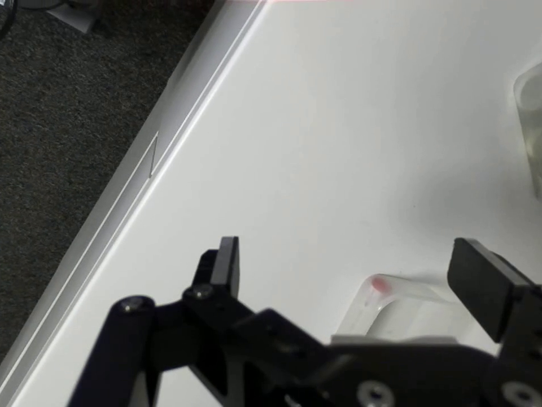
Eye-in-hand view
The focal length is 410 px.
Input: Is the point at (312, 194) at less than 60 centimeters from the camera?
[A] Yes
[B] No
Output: [A]
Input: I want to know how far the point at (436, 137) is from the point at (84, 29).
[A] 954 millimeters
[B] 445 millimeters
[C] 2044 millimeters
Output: [A]
